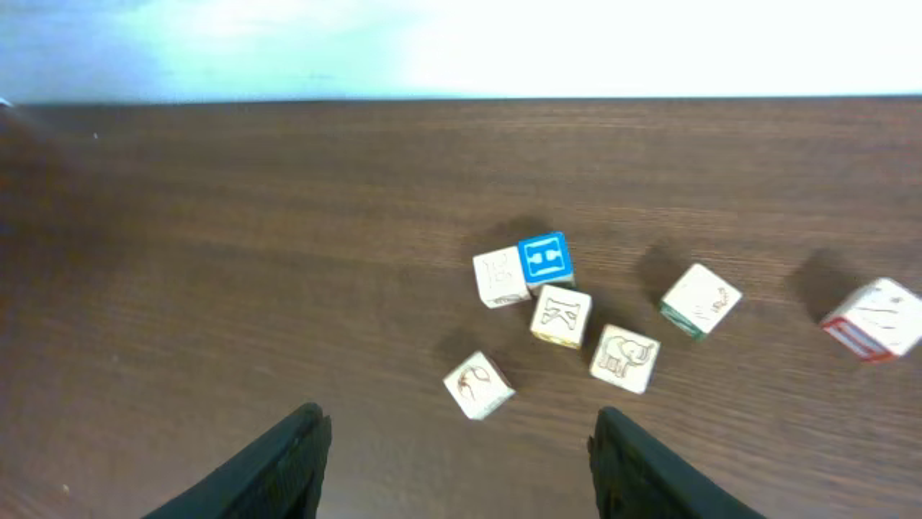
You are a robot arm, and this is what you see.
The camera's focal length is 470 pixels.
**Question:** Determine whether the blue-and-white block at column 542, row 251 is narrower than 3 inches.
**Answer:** yes

